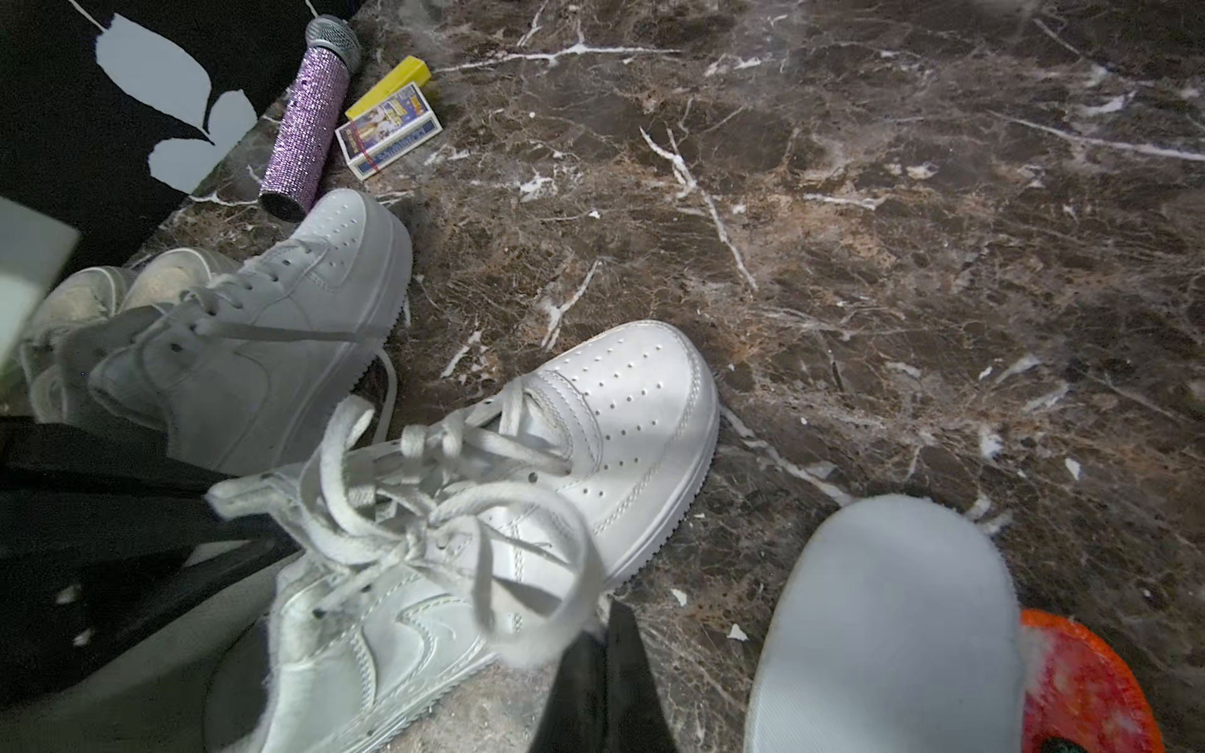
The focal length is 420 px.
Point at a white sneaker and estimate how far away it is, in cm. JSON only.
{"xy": [571, 461], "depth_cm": 17.1}
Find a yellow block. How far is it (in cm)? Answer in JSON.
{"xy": [412, 71], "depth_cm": 42.2}
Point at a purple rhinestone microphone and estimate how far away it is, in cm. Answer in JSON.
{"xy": [332, 56], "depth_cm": 43.2}
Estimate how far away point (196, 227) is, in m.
0.426
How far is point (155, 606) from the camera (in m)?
0.143
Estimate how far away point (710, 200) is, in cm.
29.2
